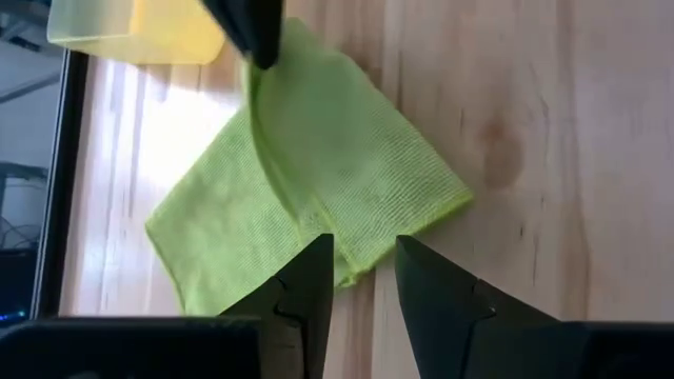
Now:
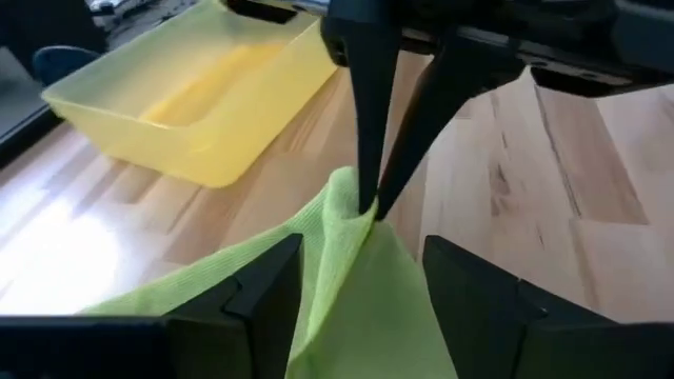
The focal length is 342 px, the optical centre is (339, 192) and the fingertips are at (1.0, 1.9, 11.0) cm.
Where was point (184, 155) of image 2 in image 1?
[164, 48]
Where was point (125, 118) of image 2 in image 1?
[120, 36]
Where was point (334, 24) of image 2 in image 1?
out of view
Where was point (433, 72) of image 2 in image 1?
out of view
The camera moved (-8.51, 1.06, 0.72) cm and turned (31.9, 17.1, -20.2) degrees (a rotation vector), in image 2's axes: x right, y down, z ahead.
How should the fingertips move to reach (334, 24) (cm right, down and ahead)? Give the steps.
Match in image 1: out of view, so can't triangulate
Depth: about 12.2 cm
Right of the camera = (x - centre x) * depth / focal length = (334 - 339) * 12.2 / 342 = -0.2 cm
Down from the camera = (y - centre y) * depth / focal length = (24 - 192) * 12.2 / 342 = -6.0 cm
Offset = (right, down, depth) - fingertips = (-0.2, -6.0, 12.2) - (1.0, 1.9, 11.0) = (-1.2, -7.9, 1.2) cm
If I closed now, would that point be between the fingertips? no
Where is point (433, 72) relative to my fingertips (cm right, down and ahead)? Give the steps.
Match in image 1: out of view, so can't triangulate
Depth: about 12.1 cm
Right of the camera = (x - centre x) * depth / focal length = (433 - 339) * 12.1 / 342 = 3.3 cm
Down from the camera = (y - centre y) * depth / focal length = (72 - 192) * 12.1 / 342 = -4.2 cm
Offset = (right, down, depth) - fingertips = (3.3, -4.2, 12.1) - (1.0, 1.9, 11.0) = (2.3, -6.1, 1.1) cm
If I closed now, would that point be between the fingertips? no
